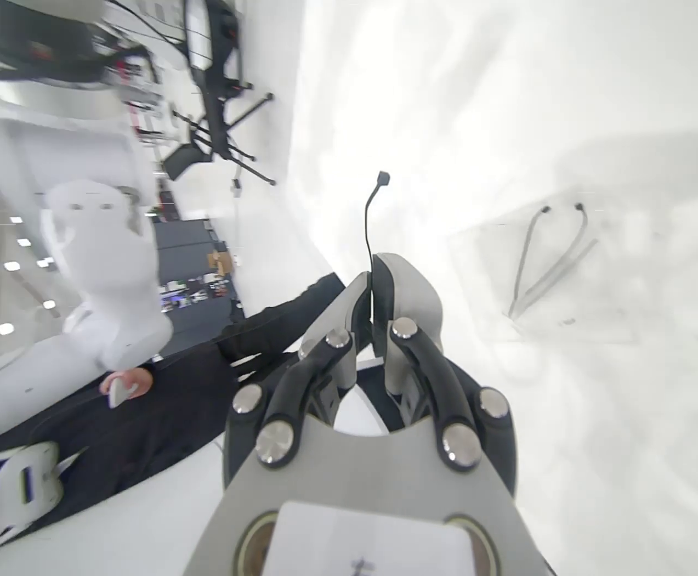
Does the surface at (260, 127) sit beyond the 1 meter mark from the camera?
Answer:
yes
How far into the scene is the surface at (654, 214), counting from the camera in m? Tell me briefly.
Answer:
The surface at (654, 214) is at a depth of 0.120 meters.
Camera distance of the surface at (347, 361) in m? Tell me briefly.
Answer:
The z-distance from the camera to the surface at (347, 361) is 0.088 meters.
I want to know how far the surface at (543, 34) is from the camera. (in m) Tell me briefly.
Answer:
From the viewpoint of this photo, the surface at (543, 34) is 0.133 meters away.
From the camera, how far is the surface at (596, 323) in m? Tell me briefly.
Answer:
Measured from the camera, the surface at (596, 323) is 0.155 meters away.
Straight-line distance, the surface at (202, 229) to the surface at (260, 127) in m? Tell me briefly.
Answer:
As the crow flies, the surface at (202, 229) to the surface at (260, 127) is 3.043 meters.
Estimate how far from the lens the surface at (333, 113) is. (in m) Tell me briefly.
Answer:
The surface at (333, 113) is at a depth of 0.314 meters.
